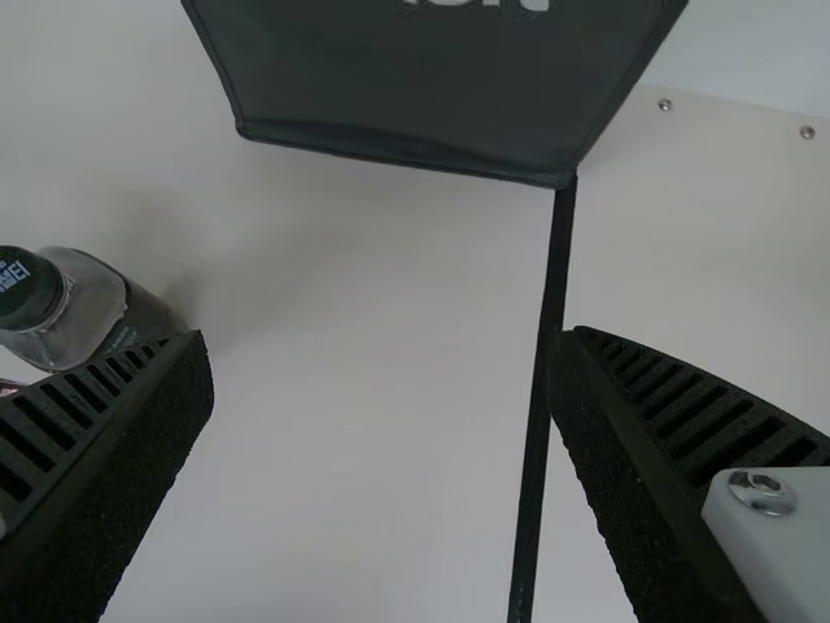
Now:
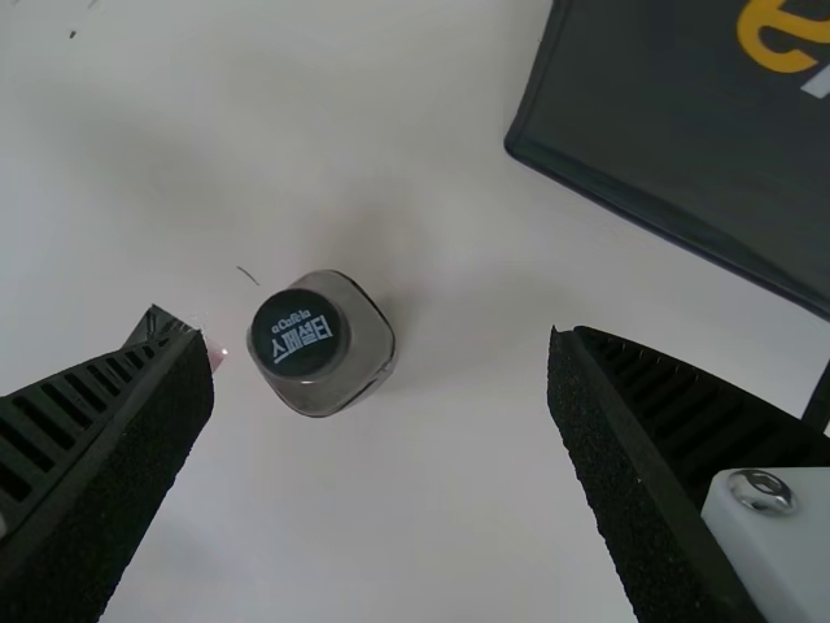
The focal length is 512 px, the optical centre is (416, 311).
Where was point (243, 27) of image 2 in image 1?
out of view
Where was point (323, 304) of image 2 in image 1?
[14, 252]
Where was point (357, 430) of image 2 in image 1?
hidden
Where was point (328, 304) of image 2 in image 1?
[19, 250]
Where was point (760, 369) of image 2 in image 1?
[501, 241]
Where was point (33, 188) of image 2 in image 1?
out of view
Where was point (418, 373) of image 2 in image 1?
[213, 341]
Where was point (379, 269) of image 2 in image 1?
[154, 265]
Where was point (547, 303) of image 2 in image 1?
[310, 245]
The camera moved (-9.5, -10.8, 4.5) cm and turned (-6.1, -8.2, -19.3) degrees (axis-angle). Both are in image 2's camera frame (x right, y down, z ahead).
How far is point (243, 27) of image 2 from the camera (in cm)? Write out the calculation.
In image 1: out of view, so can't triangulate
Estimated depth ~ 41.3 cm
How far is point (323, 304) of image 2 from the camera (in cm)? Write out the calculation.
In image 1: (14, 252)
Lens distortion: small
Without the rotation = (14, 252) rotated by (6.1, 8.2, 19.3) degrees = (157, 94)
Disparity in y = 94 - 304 = -210 px
Pixels from centre = 94 - 311 = -217 px
Depth = (focal length * move down - pixels from centre * move ahead) / disparity = (512 * (-10.8) - (-217) * 4.5) / (-210) = (-5529.6 - (-976.5)) / (-210) = -4553.1 / (-210) = 21.7 cm
